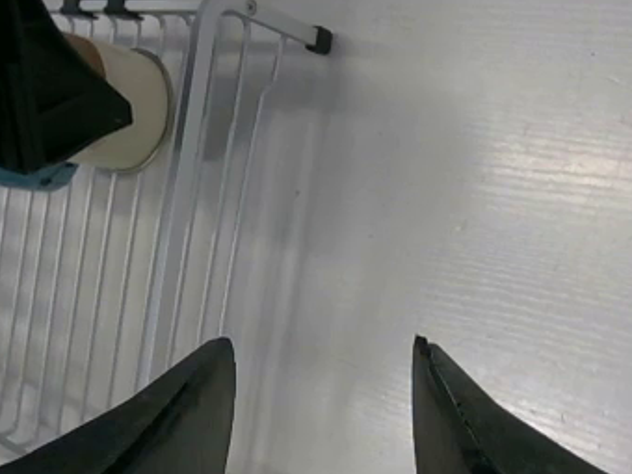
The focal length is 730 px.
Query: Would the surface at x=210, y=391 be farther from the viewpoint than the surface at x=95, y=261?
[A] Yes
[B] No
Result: [B] No
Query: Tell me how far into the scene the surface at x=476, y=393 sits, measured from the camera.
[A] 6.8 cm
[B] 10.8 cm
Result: [B] 10.8 cm
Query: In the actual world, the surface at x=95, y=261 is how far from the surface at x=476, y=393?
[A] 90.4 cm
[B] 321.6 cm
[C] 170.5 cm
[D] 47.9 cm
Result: [D] 47.9 cm
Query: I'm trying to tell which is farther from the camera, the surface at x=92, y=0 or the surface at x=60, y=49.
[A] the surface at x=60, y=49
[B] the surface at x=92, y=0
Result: [B] the surface at x=92, y=0
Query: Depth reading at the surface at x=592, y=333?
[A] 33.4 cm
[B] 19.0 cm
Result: [A] 33.4 cm
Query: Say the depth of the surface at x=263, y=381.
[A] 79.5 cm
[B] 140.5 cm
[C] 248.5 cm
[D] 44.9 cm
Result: [D] 44.9 cm
